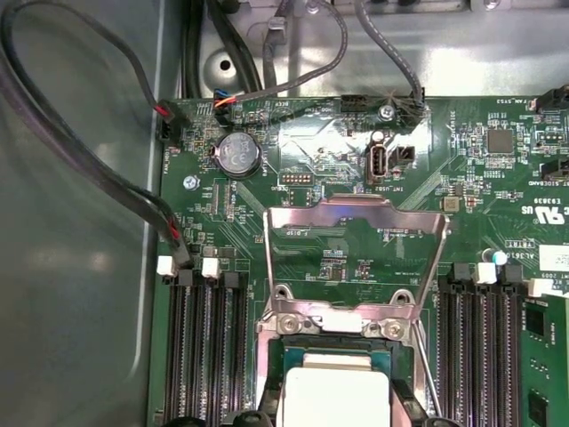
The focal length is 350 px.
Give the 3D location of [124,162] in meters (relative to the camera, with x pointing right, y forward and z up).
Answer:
(-0.073, 0.159, 0.026)

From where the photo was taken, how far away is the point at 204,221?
16.5 centimetres

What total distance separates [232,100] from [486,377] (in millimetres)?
174

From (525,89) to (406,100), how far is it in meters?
0.062

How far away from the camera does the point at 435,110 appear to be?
0.164 meters

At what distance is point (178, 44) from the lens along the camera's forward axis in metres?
0.177

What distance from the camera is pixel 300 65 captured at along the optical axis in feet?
0.581

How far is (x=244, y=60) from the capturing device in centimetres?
17.2

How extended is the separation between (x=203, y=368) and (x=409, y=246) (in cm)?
11.1

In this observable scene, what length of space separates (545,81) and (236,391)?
21.0 centimetres

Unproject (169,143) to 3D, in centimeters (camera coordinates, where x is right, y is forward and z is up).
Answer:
(-5.5, 16.5, 3.5)

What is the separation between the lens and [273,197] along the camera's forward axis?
0.165 metres

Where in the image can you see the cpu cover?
(356,212)

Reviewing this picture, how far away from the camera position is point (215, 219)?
165 mm

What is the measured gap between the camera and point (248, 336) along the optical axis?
16.3 centimetres
